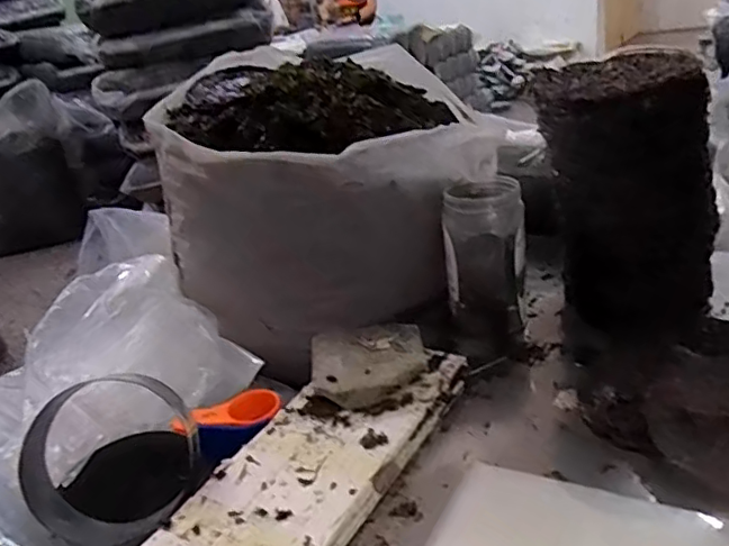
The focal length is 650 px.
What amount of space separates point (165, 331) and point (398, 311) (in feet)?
1.329

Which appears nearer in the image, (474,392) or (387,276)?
(474,392)

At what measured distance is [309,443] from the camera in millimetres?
778

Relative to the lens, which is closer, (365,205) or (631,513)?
(631,513)

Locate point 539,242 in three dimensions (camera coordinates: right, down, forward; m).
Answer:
(0.389, -0.069, 1.443)

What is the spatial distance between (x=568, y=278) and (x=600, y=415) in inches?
13.55

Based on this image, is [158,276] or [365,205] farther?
[158,276]

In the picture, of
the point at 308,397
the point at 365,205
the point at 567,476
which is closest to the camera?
the point at 567,476

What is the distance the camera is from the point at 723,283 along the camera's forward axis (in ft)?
3.452

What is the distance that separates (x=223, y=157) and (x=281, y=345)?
339 mm

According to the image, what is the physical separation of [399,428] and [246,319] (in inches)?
18.39

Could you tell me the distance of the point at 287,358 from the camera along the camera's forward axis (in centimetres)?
113.9

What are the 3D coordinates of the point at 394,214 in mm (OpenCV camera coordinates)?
(47, -93, 1018)

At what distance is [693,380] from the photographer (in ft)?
2.458

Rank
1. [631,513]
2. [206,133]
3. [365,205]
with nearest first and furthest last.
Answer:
[631,513]
[365,205]
[206,133]

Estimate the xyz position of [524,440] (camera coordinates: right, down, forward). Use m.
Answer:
(0.192, 0.201, 0.776)

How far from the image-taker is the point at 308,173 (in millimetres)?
1012

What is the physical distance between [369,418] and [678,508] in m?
0.352

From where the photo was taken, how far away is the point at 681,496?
64.4 cm

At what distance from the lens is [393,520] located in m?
0.684

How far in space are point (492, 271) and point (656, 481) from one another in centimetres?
36.7

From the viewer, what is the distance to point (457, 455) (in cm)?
76.0

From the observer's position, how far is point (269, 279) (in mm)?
1143
